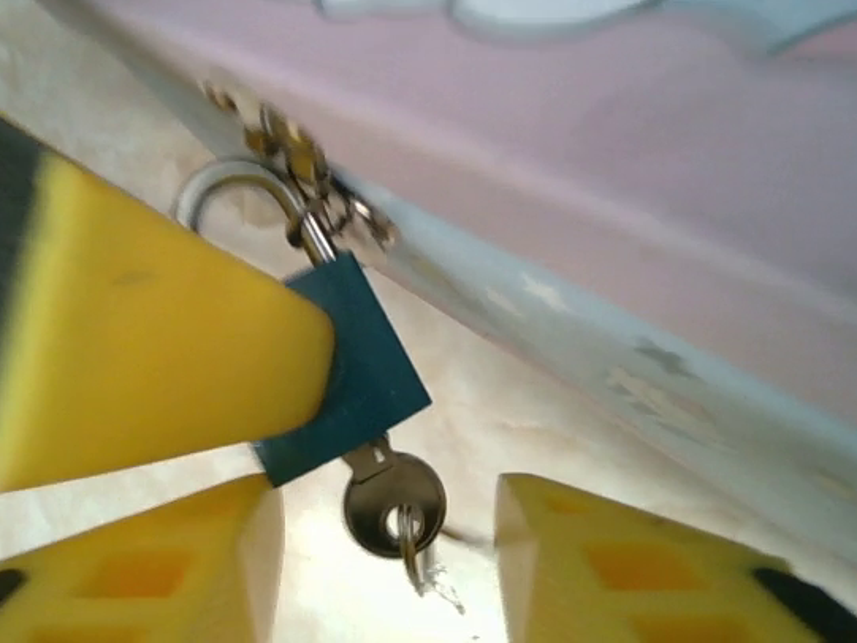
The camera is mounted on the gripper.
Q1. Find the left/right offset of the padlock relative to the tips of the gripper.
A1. 0.2 cm left

